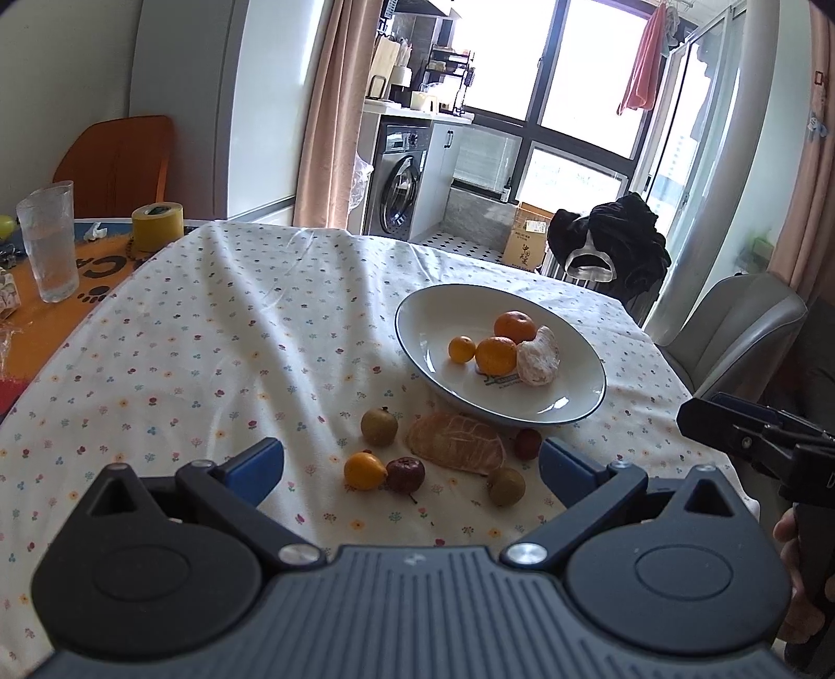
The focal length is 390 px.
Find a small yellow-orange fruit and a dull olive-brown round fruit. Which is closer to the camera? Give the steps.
Small yellow-orange fruit: pixel (364, 471), depth ≈ 23.4 cm
Dull olive-brown round fruit: pixel (380, 427), depth ≈ 26.8 cm
Compare the depths: 23.4 < 26.8
Answer: small yellow-orange fruit
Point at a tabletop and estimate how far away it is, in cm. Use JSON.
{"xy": [219, 335], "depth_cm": 33.3}
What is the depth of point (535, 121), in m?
2.363
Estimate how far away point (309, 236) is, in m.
0.560
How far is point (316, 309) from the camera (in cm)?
40.0
